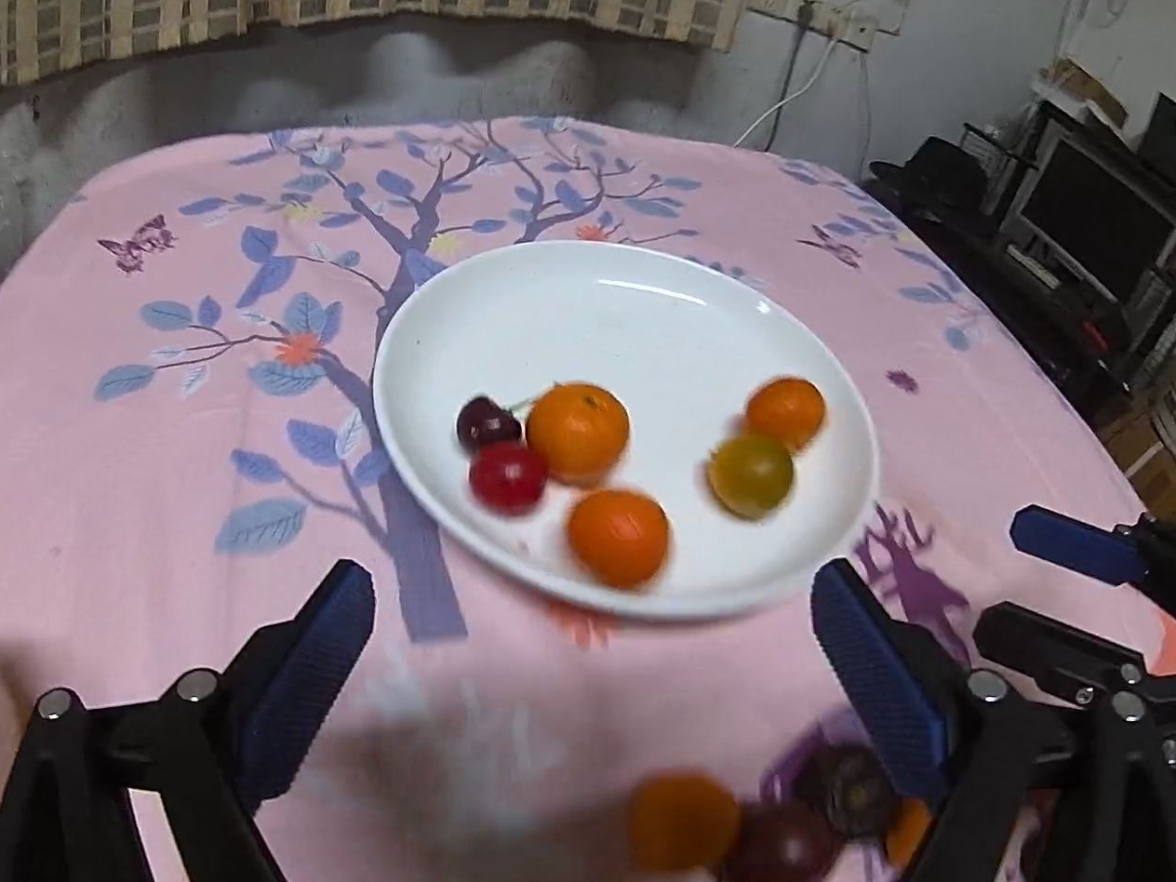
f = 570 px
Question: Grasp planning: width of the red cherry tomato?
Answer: 3cm

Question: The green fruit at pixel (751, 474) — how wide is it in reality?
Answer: 4cm

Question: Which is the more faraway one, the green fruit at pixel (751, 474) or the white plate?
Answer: the white plate

